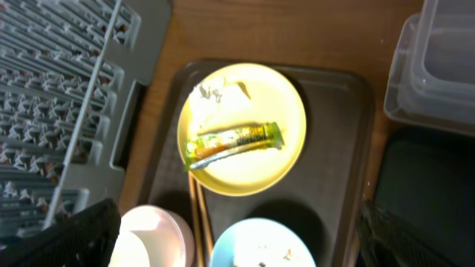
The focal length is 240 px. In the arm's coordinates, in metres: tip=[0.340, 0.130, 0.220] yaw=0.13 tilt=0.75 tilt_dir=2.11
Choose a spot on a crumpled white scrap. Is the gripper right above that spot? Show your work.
Crumpled white scrap: pixel (211, 93)
Spot straight below the gripper: (299, 202)
Gap right in the image ≈ -0.114 m
Gap up in the image ≈ 0.153 m
Image right, in the arm's axes = (cos(yaw), sin(yaw)) = (cos(0.13), sin(0.13)) = (0.992, 0.130)
Image up, in the arm's axes = (-sin(yaw), cos(yaw)) = (-0.130, 0.992)
Move = gap right · image right + gap up · image up = -0.114 · (0.992, 0.130) + 0.153 · (-0.130, 0.992) = (-0.133, 0.137) m
Target = tip + move = (0.340, 0.130) + (-0.133, 0.137) = (0.207, 0.267) m
Length of the move = √((-0.133)² + 0.137²) = 0.191 m
Lined up (within 0.02 m)? 0.191 ≥ 0.02, so no
